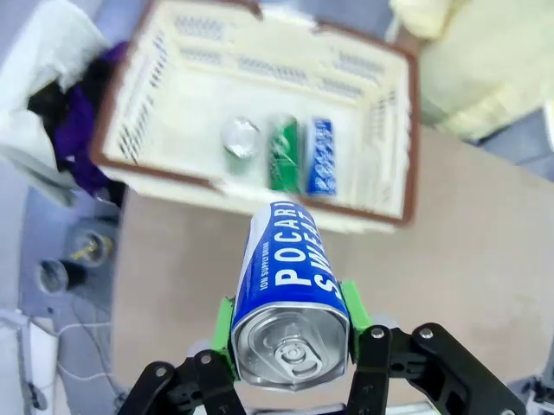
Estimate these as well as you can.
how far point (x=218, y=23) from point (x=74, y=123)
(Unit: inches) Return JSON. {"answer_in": 20.5}
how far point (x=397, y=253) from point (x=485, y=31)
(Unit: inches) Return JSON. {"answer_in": 18.7}
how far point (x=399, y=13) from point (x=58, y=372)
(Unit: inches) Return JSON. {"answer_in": 67.3}
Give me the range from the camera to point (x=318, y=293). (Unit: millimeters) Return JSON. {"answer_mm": 121}
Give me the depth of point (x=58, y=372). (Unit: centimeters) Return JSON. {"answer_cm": 104.4}
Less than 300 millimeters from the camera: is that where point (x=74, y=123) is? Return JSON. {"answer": false}
